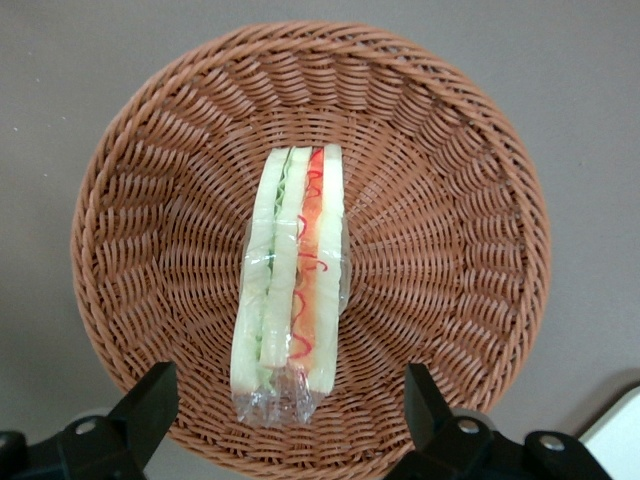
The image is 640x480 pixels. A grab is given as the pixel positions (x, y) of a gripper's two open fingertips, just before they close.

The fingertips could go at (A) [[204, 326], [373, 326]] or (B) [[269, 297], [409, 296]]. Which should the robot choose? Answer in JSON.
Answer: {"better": "A", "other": "finger_hits_object"}

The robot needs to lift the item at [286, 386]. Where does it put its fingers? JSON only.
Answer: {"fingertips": [[204, 328], [373, 313]]}

